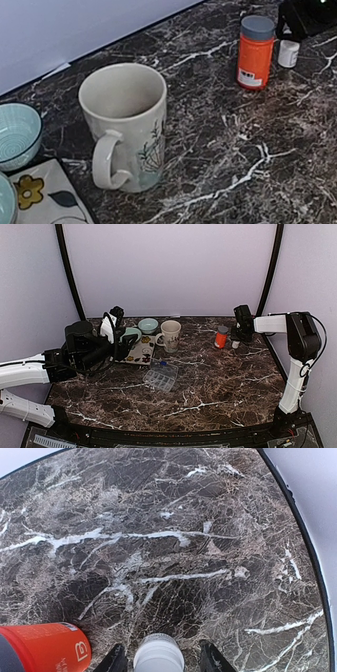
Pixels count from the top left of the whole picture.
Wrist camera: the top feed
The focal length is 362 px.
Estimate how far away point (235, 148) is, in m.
0.461
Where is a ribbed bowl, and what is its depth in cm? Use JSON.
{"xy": [2, 135], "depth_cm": 48.8}
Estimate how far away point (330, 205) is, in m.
0.361
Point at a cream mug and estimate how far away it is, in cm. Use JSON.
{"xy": [126, 120], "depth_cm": 33.8}
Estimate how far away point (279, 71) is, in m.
0.578
